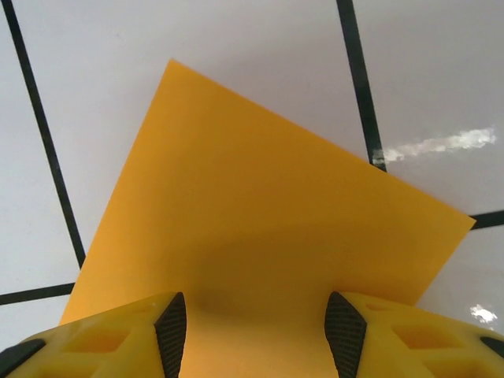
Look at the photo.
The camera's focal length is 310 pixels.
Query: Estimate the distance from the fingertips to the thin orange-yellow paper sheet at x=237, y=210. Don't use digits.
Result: Three centimetres
